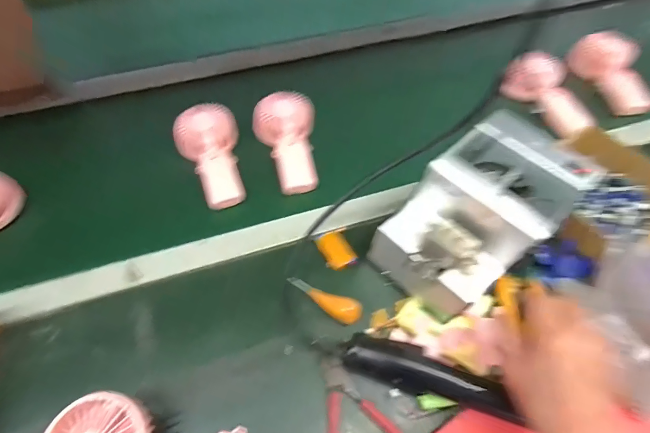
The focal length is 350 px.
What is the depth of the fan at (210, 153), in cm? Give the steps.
Edge pixels: (197, 104), (223, 209)
Physical size across the view ≈ 16.6 cm
Apparent size = √((223 − 197)² + (209 − 104)²) = 108 px
Depth = focal length × physical size ÷ apparent size = 350 × 16.6 ÷ 108 = 53.8 cm
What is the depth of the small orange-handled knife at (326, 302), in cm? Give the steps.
Edge pixels: (287, 280), (362, 308)
Physical size across the view ≈ 10.1 cm
Apparent size = √((362 − 287)² + (308 − 280)²) = 80 px
Depth = focal length × physical size ÷ apparent size = 350 × 10.1 ÷ 80 = 44.2 cm
